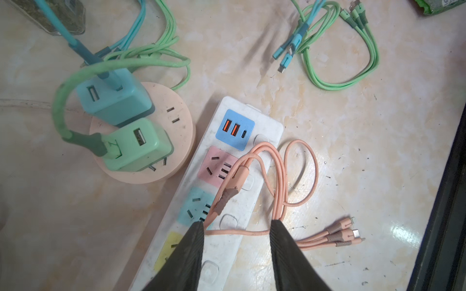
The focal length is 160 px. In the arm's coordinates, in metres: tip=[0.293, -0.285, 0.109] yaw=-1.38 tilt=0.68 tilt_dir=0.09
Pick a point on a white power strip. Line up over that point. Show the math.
White power strip: pixel (265, 120)
Going straight down, the gripper lands at: (228, 208)
Offset right in the image: about 0.041 m
Offset up in the image: about 0.086 m
Image right, in the arm's axes = (cos(yaw), sin(yaw)) = (cos(-1.38), sin(-1.38)) = (0.190, -0.982)
Image up, in the arm's axes = (-sin(yaw), cos(yaw)) = (0.982, 0.190)
Move = offset right * image right + offset up * image up = 0.041 * (0.190, -0.982) + 0.086 * (0.982, 0.190) = (0.092, -0.024) m
New position = tip + move = (0.293, -0.285) + (0.092, -0.024) = (0.385, -0.309) m
Distance to move = sqrt(0.092^2 + (-0.024)^2) = 0.095 m
Lined up to begin with (within 0.02 m)? 0.095 >= 0.02, so no
